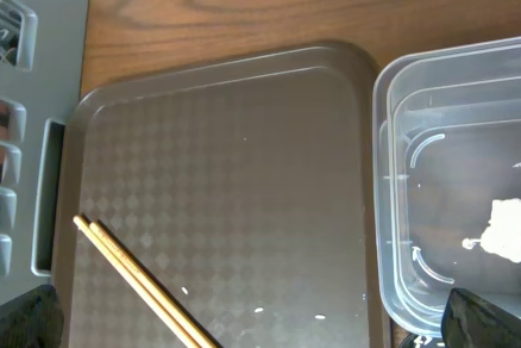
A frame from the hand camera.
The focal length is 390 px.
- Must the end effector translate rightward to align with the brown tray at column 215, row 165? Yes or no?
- No.
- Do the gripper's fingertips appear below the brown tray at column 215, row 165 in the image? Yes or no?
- Yes.
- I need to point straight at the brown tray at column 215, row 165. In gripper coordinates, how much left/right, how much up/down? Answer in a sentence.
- Aligning the claw with the brown tray at column 215, row 165 in the tool frame takes 29 millimetres to the left and 56 millimetres down.
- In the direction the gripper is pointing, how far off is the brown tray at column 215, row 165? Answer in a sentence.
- In the pointing direction, the distance still to close between the jaws and the brown tray at column 215, row 165 is 236 millimetres.
